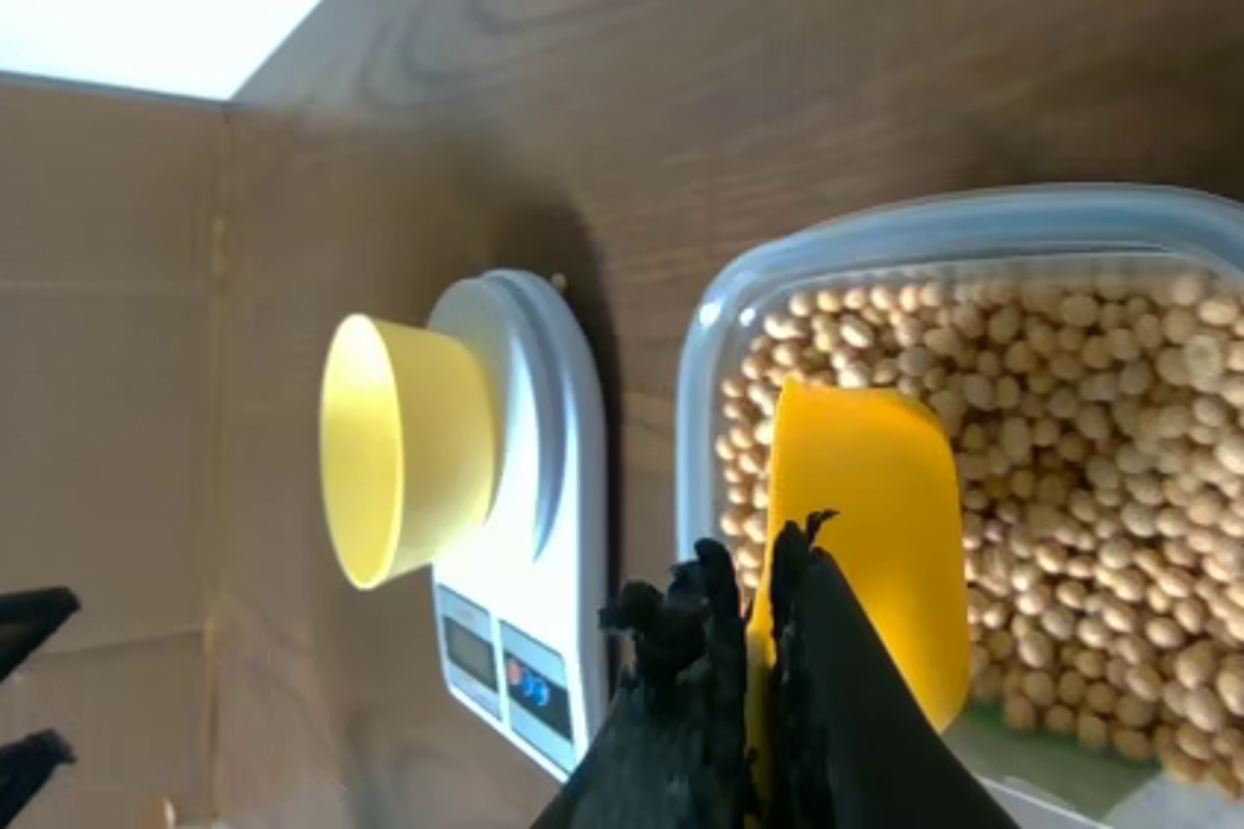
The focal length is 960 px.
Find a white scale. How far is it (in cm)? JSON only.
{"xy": [519, 577], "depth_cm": 42.5}
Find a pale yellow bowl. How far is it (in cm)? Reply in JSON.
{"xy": [407, 421], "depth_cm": 37.7}
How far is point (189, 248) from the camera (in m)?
1.08
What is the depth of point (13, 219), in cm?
97.9
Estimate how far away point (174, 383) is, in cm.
105.9
